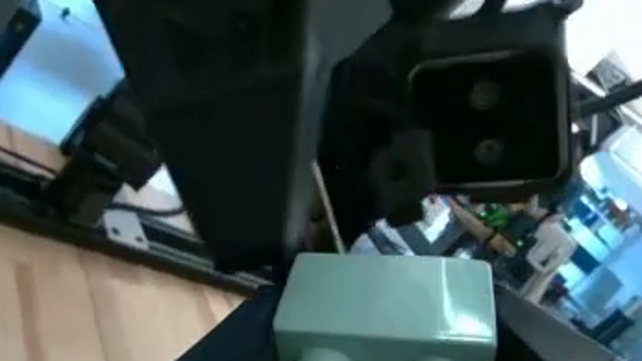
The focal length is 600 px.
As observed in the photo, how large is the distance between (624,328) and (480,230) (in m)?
1.937

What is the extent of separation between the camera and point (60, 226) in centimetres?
57.5

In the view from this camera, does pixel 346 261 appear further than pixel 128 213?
No

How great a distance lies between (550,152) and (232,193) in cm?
12.0

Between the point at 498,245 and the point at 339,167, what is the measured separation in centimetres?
379.3

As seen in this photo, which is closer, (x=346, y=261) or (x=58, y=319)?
(x=346, y=261)

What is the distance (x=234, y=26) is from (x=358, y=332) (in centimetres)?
6.7

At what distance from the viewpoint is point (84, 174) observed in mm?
571

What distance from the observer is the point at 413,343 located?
0.080 m

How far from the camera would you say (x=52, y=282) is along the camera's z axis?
0.533 meters

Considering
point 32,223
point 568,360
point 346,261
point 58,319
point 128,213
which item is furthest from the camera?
point 128,213

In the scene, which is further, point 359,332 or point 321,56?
point 321,56

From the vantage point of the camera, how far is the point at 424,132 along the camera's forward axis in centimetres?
17.9

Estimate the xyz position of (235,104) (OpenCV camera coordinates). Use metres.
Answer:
(-0.014, -0.012, 0.097)

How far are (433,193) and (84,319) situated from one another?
16.95 inches

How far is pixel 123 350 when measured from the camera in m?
0.526

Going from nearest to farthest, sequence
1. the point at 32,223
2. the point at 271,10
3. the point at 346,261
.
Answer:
the point at 346,261
the point at 271,10
the point at 32,223

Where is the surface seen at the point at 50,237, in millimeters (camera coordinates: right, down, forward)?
(-260, 56, 579)

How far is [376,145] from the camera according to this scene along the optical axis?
0.174m

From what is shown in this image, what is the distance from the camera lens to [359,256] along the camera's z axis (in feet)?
0.311

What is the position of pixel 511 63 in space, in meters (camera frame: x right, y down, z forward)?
(0.054, -0.033, 0.171)

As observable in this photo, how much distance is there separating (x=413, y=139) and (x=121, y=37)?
0.295 feet

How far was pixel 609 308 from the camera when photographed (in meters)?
4.720
